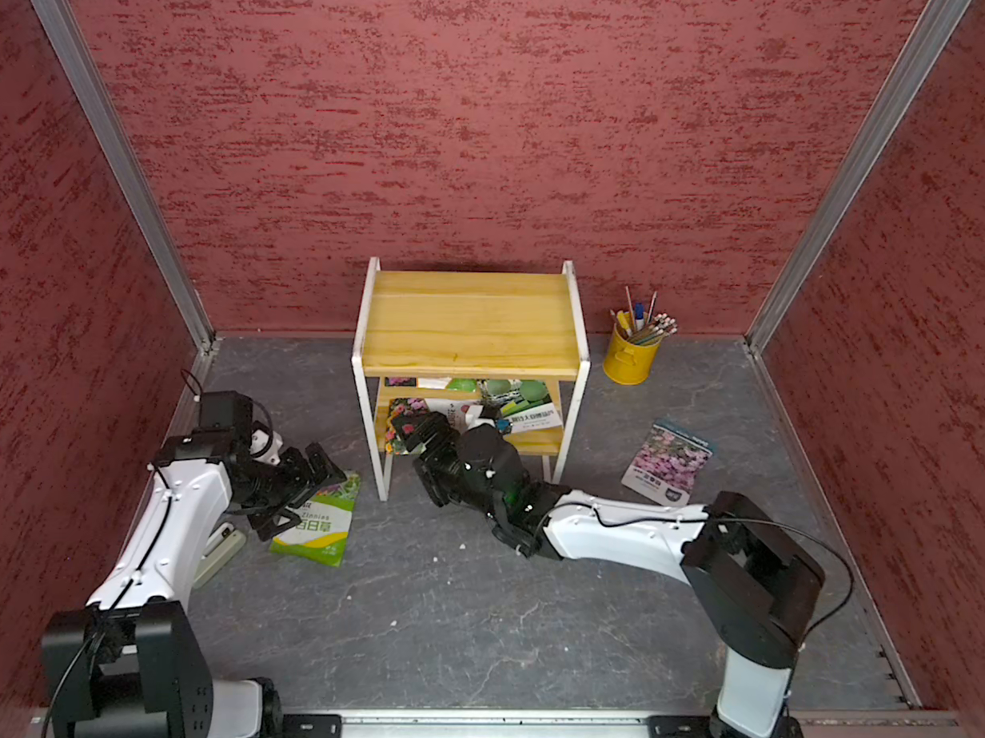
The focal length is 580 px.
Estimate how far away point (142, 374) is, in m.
1.041
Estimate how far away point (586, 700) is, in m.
0.793
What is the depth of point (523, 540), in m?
0.661
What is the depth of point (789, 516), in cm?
98.7
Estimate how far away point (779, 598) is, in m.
0.490
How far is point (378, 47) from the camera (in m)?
0.824
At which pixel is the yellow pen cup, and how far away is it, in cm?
(632, 355), 108.8 cm
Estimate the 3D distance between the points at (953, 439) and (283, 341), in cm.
114.3
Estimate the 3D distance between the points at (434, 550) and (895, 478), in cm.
72.1
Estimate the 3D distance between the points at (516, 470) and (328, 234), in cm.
62.7
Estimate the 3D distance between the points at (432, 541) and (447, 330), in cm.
36.8
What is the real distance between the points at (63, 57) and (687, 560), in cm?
102.0
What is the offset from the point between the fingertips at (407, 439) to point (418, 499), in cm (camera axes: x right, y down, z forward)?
0.8, 11.3, 13.0
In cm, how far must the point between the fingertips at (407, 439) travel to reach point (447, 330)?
18.4
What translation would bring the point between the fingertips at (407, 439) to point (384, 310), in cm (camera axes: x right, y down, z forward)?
-2.8, -18.5, -5.1
